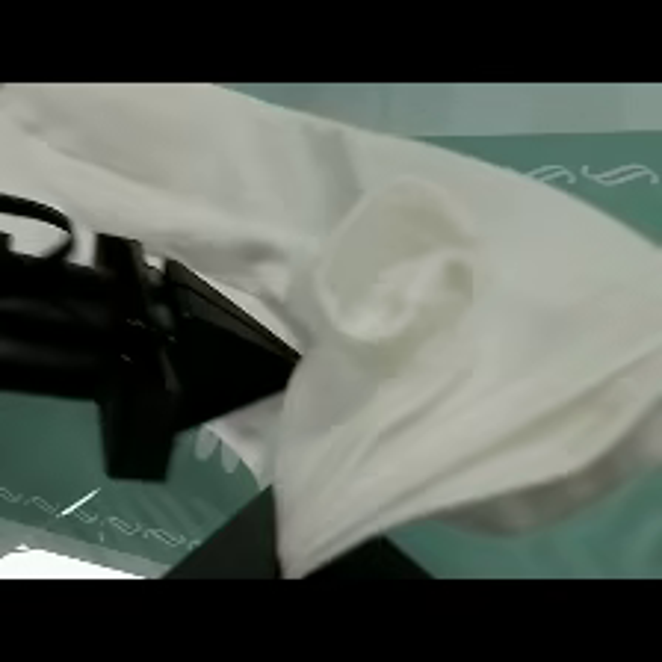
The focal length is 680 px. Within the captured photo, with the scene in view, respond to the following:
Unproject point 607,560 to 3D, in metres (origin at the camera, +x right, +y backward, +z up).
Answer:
(0.162, -0.344, -0.097)

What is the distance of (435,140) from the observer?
0.36 metres

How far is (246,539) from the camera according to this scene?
14.9cm

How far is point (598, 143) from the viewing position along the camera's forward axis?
33.2 cm

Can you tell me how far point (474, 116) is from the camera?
35.6 centimetres

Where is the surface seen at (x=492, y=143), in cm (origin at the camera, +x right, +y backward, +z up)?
(10.6, -35.3, 11.7)

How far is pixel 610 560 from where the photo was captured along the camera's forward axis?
0.34 metres

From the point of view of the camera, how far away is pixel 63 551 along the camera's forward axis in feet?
1.67

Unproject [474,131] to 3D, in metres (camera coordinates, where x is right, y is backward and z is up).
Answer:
(0.098, -0.356, 0.124)

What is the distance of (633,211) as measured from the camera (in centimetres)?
32.7

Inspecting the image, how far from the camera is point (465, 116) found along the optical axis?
0.36 metres

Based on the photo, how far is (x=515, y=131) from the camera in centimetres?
34.8
